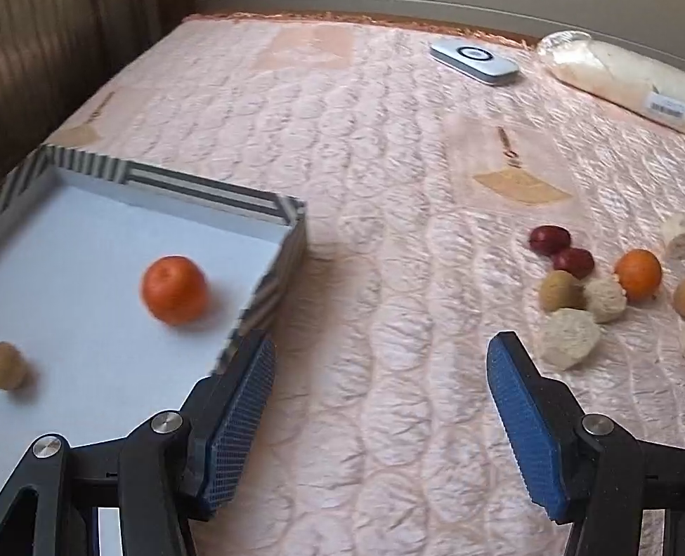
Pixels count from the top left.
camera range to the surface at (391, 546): 14.9 centimeters
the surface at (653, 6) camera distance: 54.7 centimeters
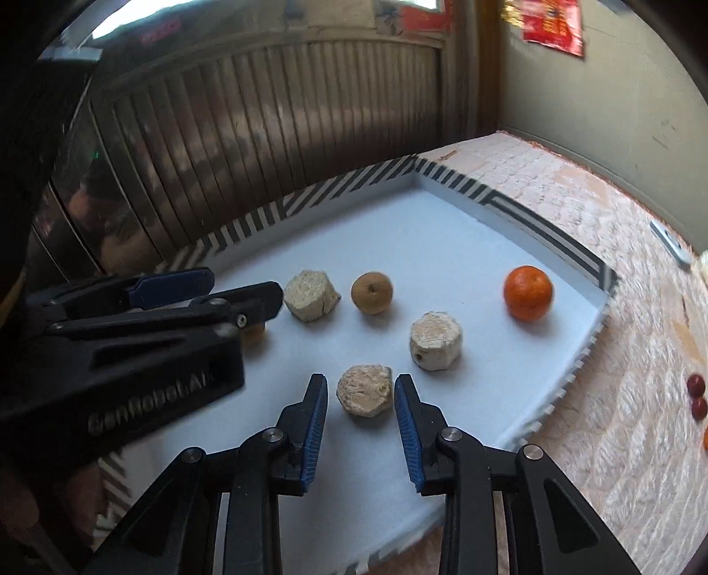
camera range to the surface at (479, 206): 21.0 centimeters
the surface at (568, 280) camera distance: 16.3 centimeters
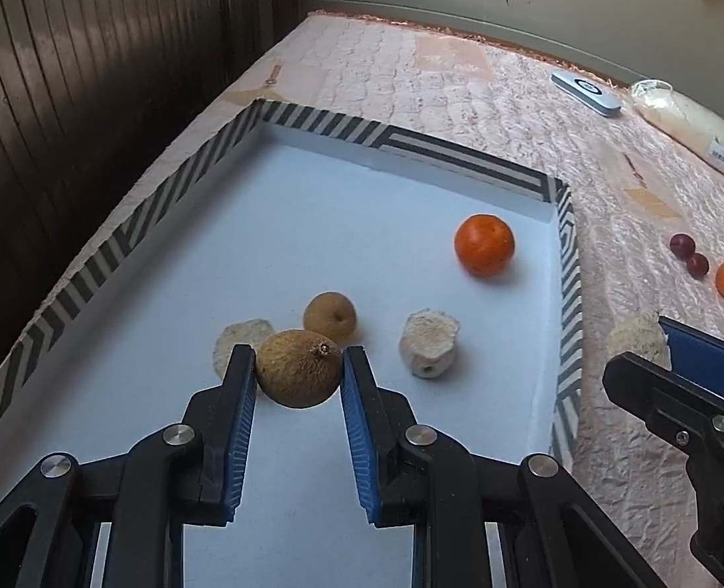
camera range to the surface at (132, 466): 6.5 centimeters
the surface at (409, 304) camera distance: 21.1 centimeters
